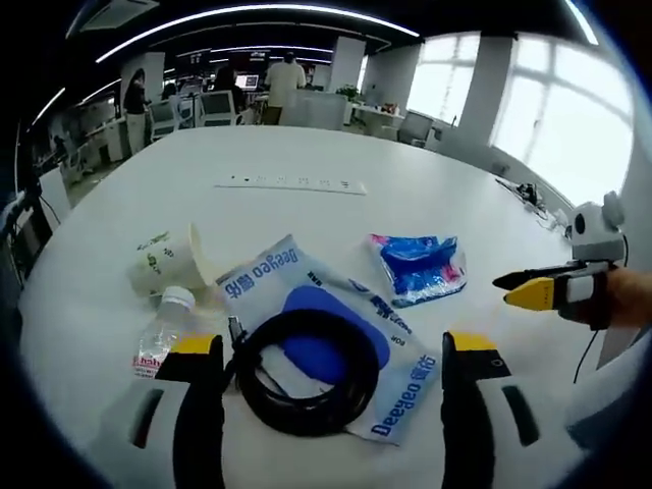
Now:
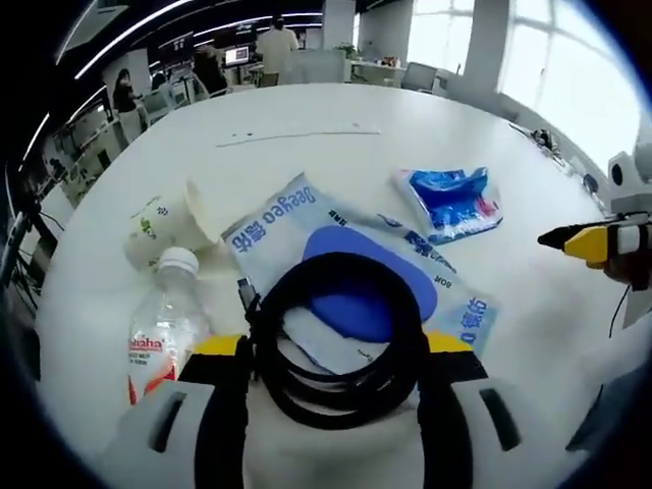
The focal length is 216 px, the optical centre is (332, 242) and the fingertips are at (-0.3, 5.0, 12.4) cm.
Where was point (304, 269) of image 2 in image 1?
[282, 319]
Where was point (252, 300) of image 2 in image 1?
[239, 334]
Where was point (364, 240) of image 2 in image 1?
[334, 301]
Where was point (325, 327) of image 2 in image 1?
[294, 367]
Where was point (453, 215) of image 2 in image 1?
[418, 281]
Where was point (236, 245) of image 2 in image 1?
[228, 291]
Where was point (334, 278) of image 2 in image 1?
[306, 330]
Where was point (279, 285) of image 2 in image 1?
[261, 329]
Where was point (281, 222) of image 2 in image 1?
[267, 278]
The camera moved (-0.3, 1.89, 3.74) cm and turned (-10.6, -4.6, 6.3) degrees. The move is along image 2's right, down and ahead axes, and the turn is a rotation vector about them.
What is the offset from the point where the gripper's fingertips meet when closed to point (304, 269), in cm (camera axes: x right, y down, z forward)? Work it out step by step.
In image 1: (282, 319)
Lens distortion: too large to triangulate
Depth by eye ≈ 14.7 cm
Right of the camera = (x - centre x) · depth / focal length = (304 - 332) · 14.7 / 216 = -1.9 cm
Down from the camera = (y - centre y) · depth / focal length = (269 - 242) · 14.7 / 216 = 1.8 cm
Offset = (right, down, depth) - fingertips = (-1.9, 1.8, 14.7) - (-0.3, 5.0, 12.4) = (-1.6, -3.2, 2.3) cm
If I closed now, would that point be between the fingertips? no
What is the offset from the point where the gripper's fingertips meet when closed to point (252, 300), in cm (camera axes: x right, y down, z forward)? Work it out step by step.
In image 1: (239, 334)
Lens distortion: too large to triangulate
Depth by eye ≈ 13.5 cm
Right of the camera ≈ -5.4 cm
Down from the camera ≈ 3.9 cm
Offset = (right, down, depth) - fingertips = (-5.4, 3.9, 13.5) - (-0.3, 5.0, 12.4) = (-5.1, -1.1, 1.1) cm
If I closed now, would that point be between the fingertips? no
